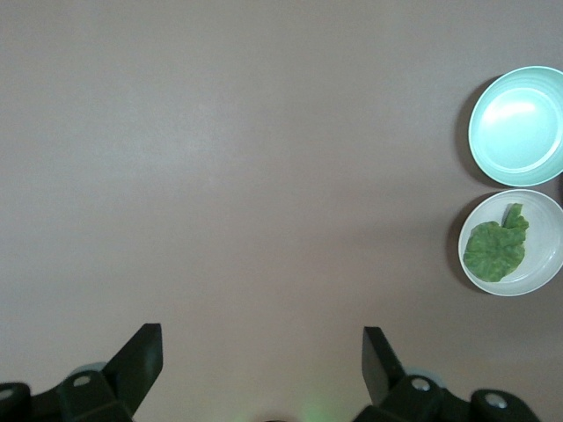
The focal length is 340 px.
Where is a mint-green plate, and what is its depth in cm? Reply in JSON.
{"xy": [516, 118], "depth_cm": 58.5}
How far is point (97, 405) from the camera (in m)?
0.089
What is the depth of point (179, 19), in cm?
57.7
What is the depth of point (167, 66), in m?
0.590
